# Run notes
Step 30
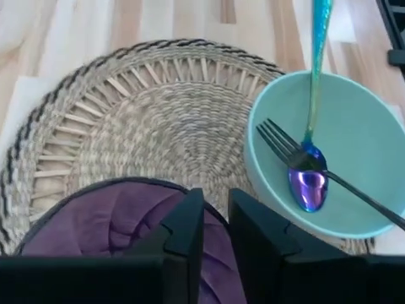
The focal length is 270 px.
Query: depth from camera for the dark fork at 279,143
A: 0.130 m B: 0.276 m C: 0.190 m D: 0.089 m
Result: B
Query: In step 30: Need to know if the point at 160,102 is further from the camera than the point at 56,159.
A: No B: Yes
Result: B
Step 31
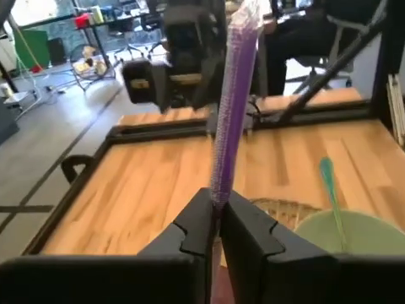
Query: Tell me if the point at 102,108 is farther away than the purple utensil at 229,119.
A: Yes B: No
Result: A
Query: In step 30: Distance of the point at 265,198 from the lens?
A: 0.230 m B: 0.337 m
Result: A
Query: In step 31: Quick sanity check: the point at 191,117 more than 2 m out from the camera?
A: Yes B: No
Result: B
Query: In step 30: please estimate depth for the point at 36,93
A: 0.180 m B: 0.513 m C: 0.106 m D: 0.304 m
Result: D
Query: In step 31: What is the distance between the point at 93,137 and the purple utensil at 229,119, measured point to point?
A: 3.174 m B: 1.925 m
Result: A
